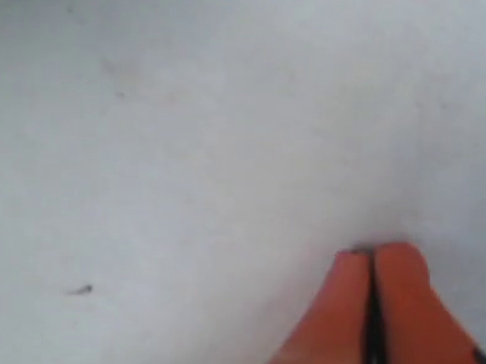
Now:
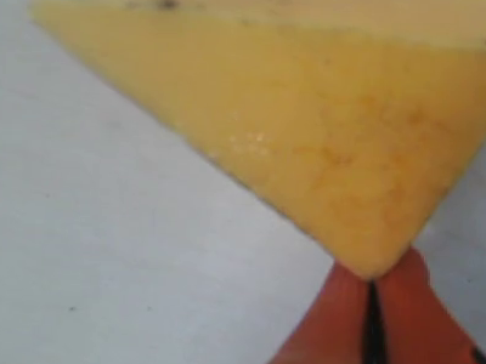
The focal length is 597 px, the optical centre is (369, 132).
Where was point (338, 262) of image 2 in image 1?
moved
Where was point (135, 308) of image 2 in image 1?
out of view
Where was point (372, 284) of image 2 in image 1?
on the gripper
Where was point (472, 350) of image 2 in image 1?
on the gripper
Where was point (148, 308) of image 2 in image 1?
out of view
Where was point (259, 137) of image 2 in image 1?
out of view
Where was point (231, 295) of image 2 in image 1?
out of view
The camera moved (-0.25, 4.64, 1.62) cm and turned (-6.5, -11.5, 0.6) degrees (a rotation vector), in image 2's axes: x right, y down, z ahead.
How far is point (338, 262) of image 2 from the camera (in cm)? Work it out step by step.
In image 1: it moved, so can't triangulate
Estimated depth: about 10.8 cm
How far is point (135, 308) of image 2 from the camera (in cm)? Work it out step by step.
In image 1: out of view, so can't triangulate
Estimated depth: about 14.0 cm
